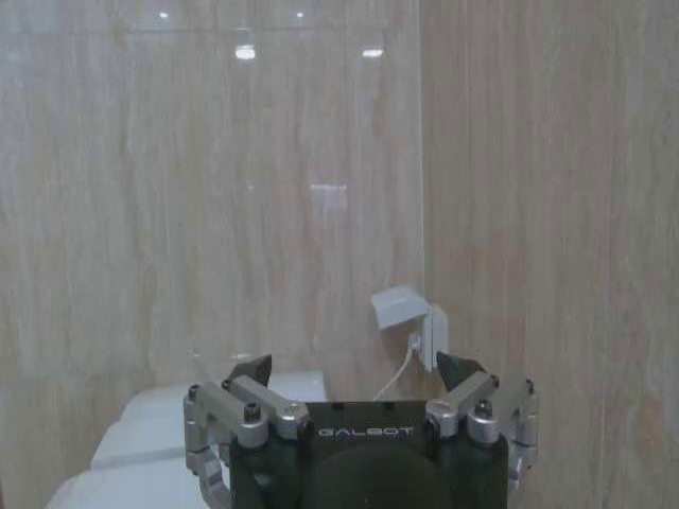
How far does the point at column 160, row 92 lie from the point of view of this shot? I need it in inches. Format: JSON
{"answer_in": 27.9}
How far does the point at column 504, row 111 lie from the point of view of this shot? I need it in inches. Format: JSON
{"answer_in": 18.4}
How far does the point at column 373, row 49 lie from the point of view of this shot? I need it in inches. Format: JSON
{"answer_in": 30.0}
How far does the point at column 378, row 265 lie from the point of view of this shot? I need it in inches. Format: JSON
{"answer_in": 29.9}
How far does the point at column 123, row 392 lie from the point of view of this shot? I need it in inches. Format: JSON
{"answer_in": 28.1}
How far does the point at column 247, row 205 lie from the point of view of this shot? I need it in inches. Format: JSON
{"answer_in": 29.3}
